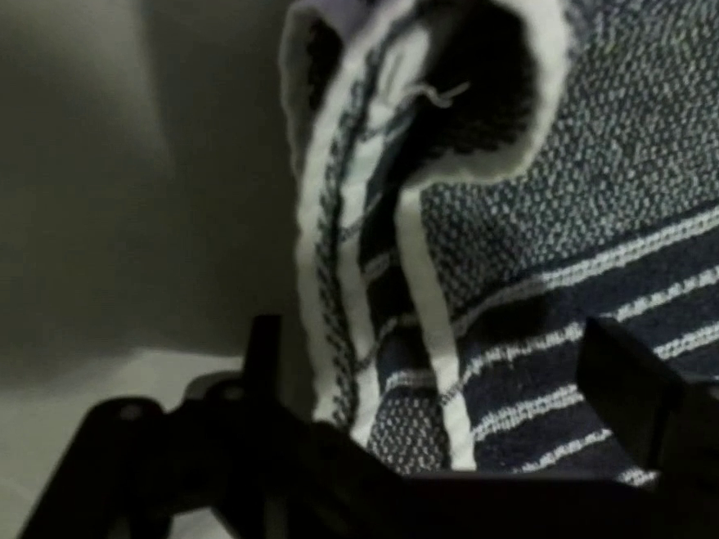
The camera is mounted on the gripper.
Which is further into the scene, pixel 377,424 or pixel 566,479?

pixel 377,424

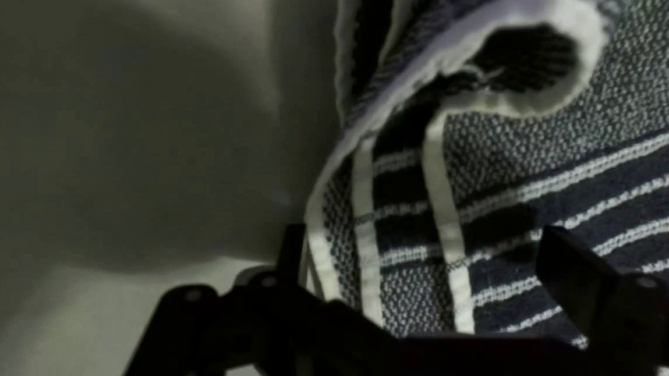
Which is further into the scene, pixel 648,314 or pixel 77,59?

pixel 77,59

